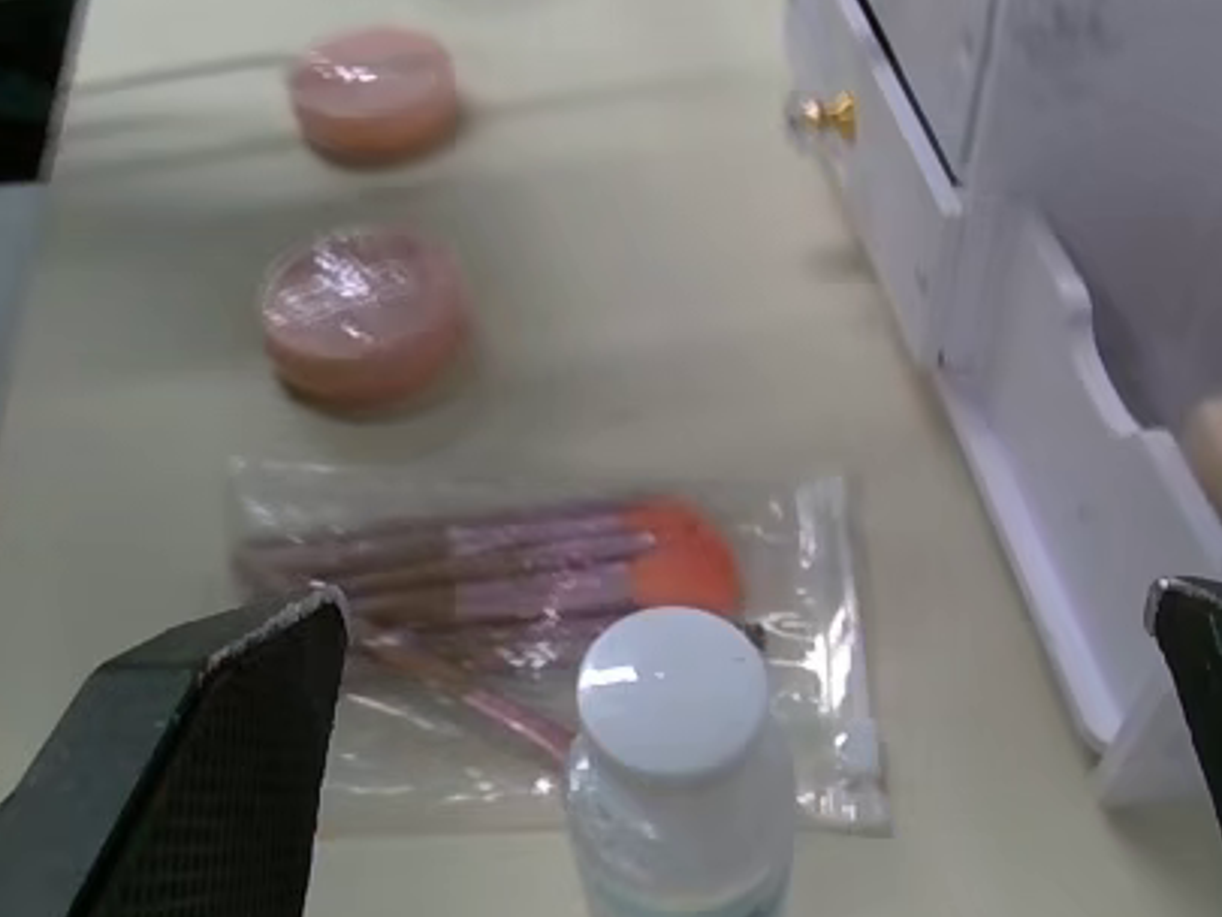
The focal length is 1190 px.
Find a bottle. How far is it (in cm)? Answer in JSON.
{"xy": [680, 764], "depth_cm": 13.7}
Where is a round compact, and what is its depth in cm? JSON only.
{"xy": [363, 312], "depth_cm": 30.0}
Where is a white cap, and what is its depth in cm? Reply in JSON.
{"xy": [671, 692], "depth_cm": 14.2}
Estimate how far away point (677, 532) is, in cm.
25.8
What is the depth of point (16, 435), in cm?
29.7
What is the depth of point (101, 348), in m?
0.313
